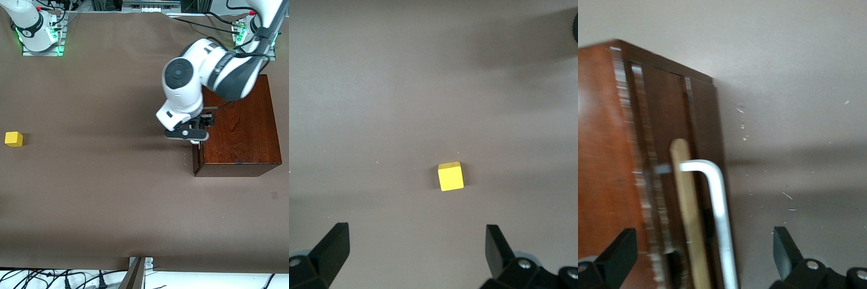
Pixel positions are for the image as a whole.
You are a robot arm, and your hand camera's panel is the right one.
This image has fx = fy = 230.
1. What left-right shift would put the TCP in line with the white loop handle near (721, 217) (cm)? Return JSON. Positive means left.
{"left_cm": -1.1}
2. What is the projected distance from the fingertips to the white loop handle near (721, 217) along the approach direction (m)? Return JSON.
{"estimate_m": 0.036}
